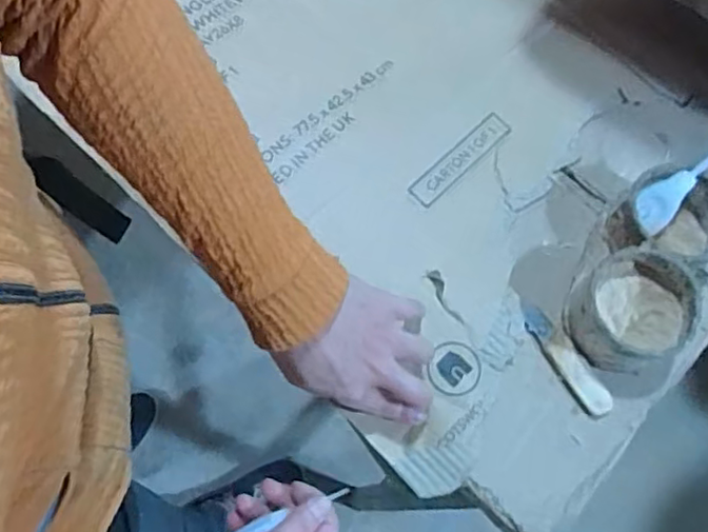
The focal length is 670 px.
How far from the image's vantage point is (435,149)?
55.6cm

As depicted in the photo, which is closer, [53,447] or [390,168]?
[53,447]

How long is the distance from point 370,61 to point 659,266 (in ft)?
0.934

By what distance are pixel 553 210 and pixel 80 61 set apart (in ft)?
1.286

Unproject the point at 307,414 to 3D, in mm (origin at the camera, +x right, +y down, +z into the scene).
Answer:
(-94, 297, 1326)

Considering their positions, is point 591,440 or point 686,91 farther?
point 686,91

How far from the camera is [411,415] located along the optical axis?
489 millimetres

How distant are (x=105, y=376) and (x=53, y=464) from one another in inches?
3.97

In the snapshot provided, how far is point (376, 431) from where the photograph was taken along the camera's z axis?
19.23 inches

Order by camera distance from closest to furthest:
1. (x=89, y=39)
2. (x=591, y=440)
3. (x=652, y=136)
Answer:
(x=89, y=39), (x=591, y=440), (x=652, y=136)

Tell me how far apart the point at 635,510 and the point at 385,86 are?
1116 millimetres

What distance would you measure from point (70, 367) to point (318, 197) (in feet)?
0.845

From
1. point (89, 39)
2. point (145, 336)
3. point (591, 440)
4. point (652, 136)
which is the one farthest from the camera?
point (145, 336)

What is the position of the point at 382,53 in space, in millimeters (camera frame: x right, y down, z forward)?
(24, -182, 583)

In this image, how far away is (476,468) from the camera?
482 mm

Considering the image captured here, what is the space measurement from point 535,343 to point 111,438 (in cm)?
31.2

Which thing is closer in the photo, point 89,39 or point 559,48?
point 89,39

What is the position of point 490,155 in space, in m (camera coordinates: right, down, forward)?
(0.113, -0.092, 0.566)

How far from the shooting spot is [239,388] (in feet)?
4.439

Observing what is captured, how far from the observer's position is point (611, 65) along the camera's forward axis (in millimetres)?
616

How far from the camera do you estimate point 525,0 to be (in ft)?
2.058

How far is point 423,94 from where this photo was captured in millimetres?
577

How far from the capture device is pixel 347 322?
42.7 cm
